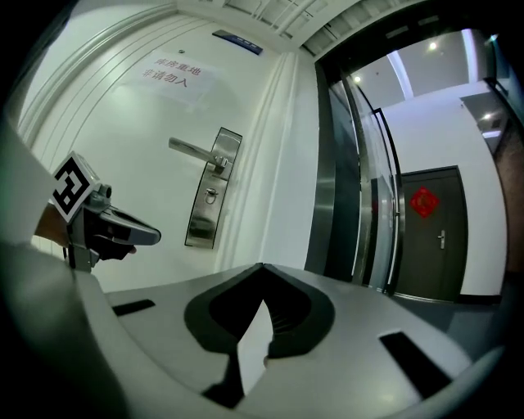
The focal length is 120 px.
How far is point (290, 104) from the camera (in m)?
0.39
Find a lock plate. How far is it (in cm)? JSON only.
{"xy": [208, 203], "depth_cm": 28.5}
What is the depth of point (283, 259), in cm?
34.6
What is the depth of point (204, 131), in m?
0.29
